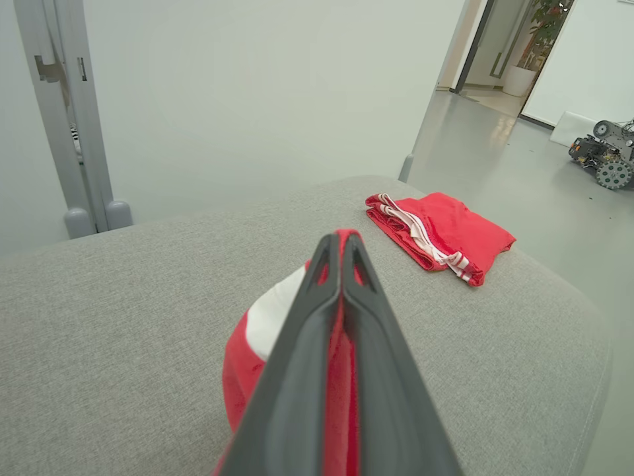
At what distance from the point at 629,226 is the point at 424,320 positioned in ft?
6.949

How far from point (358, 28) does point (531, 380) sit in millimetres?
793

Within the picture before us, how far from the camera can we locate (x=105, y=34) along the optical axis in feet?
1.594

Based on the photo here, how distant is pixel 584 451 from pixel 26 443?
18.00 inches

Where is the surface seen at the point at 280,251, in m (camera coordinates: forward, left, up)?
(0.397, 0.044, -0.016)

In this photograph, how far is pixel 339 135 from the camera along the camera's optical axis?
90.9cm

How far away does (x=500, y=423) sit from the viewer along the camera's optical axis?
0.282 metres

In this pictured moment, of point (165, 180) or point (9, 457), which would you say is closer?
point (9, 457)

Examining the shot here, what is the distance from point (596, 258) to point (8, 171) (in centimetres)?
195.1

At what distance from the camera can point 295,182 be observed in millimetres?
911

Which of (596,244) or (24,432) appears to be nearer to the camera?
(24,432)

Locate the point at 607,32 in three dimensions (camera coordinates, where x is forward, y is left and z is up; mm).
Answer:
(2678, -2706, 1909)

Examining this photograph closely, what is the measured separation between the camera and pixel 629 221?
171.9cm

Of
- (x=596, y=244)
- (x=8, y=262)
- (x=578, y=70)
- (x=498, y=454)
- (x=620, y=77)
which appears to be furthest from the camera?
(x=578, y=70)

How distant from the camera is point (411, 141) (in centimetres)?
114.6

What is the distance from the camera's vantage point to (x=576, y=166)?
7.939ft

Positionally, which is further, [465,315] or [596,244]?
[596,244]

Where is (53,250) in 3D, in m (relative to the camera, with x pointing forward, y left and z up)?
(0.356, 0.288, -0.013)

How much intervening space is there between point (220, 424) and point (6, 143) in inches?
21.90

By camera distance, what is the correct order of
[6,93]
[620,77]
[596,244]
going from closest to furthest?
[6,93] → [596,244] → [620,77]

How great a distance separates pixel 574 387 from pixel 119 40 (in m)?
0.784

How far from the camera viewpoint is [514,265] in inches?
19.24

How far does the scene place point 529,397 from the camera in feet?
1.019
